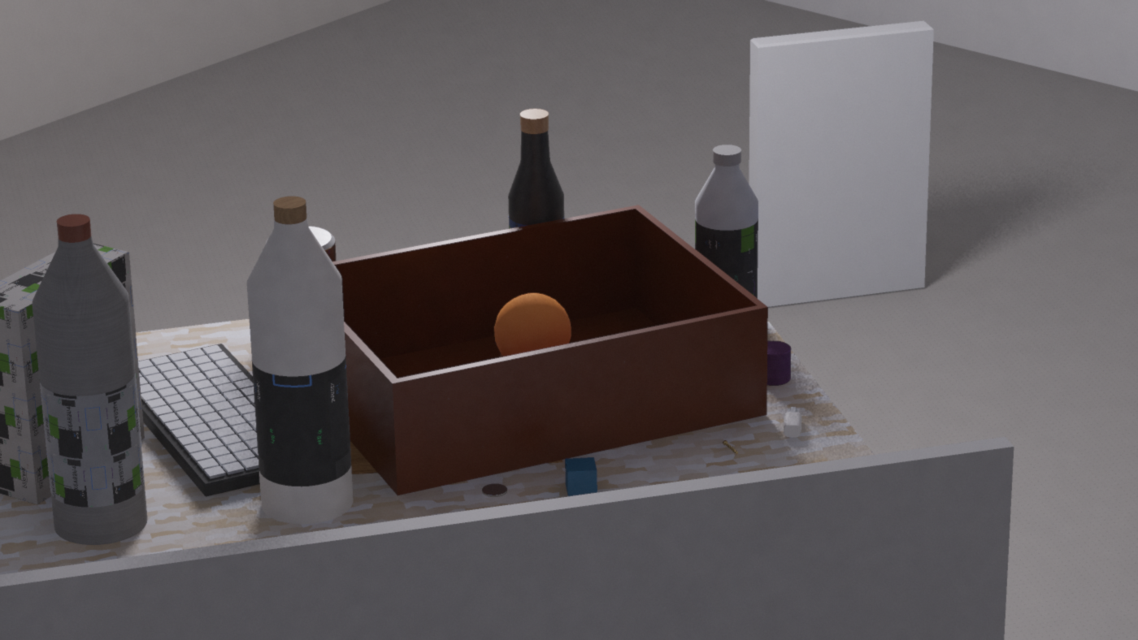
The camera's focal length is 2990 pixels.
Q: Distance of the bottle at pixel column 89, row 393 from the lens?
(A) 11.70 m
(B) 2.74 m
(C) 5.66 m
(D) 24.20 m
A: (B) 2.74 m
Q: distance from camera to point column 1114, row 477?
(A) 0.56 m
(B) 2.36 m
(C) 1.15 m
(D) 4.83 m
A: (D) 4.83 m
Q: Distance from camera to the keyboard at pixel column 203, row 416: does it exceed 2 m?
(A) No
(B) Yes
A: (B) Yes
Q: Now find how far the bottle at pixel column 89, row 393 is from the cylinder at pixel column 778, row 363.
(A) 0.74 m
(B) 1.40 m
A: (A) 0.74 m
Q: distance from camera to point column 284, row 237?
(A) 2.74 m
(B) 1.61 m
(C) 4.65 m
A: (A) 2.74 m
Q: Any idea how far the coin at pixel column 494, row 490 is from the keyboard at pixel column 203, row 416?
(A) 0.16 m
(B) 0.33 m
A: (B) 0.33 m
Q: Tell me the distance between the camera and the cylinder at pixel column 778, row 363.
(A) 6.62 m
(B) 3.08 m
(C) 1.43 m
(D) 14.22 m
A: (B) 3.08 m
